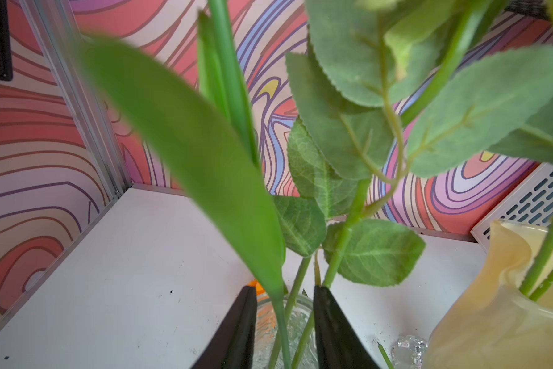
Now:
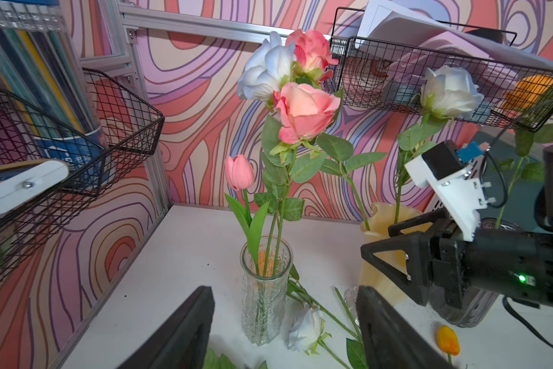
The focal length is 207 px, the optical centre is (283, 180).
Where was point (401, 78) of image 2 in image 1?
out of view
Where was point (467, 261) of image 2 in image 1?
out of view
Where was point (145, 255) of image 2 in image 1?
[67, 272]
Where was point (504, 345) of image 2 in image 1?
out of view
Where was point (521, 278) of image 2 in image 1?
out of view
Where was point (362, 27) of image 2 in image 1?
out of view
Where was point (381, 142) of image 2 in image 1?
hidden
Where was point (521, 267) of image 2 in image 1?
out of view
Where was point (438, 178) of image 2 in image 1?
out of view
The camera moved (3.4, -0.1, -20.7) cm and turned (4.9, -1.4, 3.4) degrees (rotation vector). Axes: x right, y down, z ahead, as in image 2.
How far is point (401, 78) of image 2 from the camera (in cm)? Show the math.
In image 1: out of view, so can't triangulate
Estimated depth ~ 34.9 cm
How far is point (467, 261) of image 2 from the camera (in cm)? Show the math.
In image 1: out of view, so can't triangulate
Estimated depth ~ 19.7 cm
